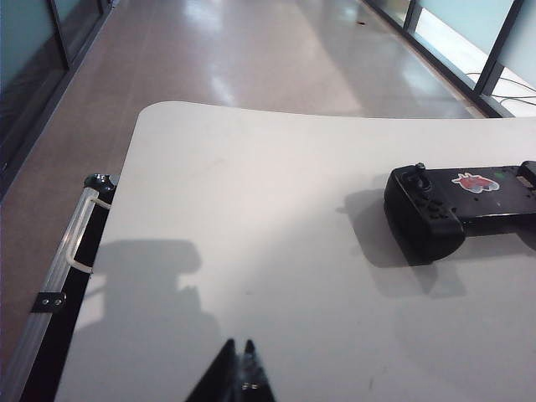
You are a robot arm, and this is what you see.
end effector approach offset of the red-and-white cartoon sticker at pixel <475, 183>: 12.5 in
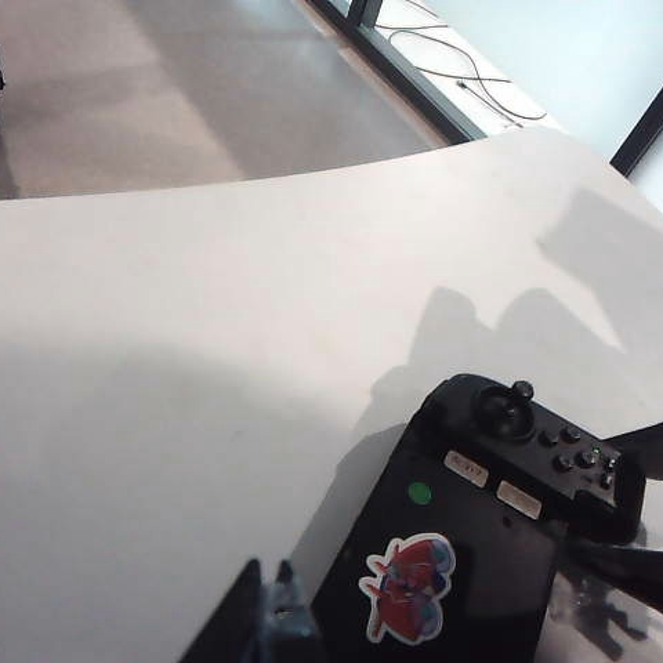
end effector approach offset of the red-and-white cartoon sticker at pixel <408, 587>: 3.8 in
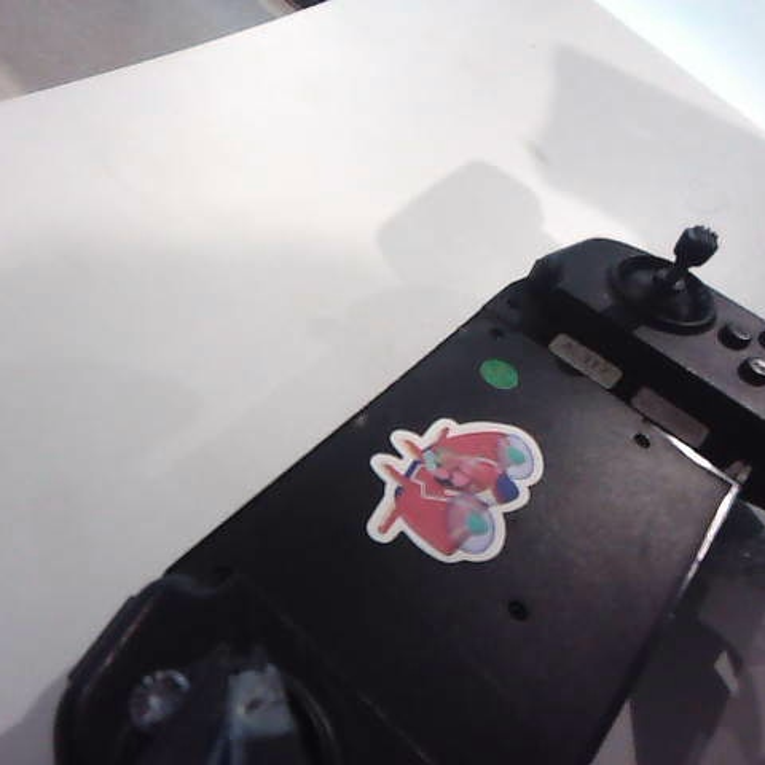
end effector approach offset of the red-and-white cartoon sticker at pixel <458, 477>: 2.8 in
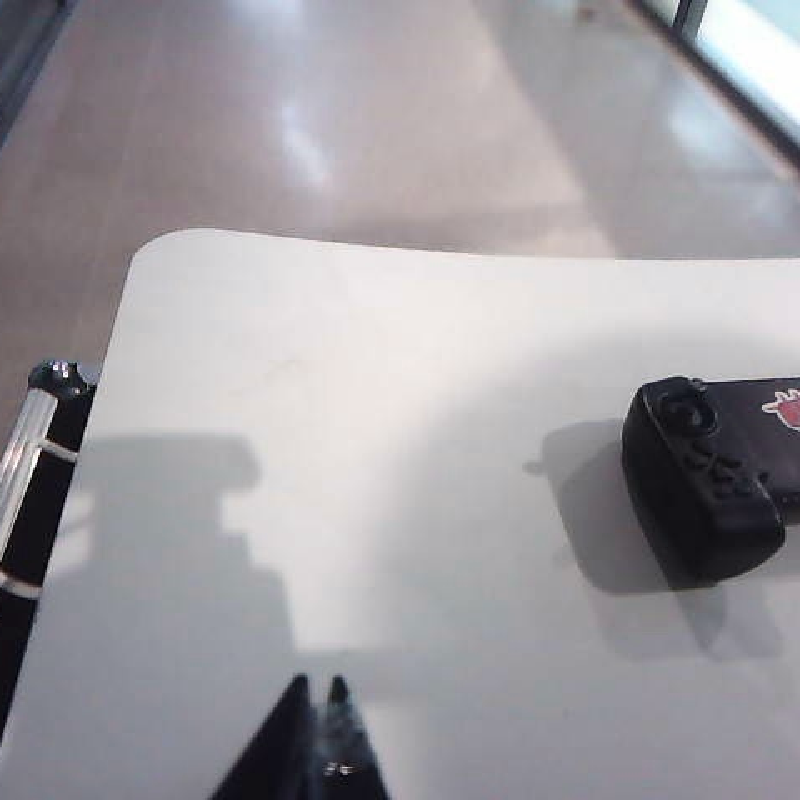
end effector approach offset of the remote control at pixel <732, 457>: 9.6 in
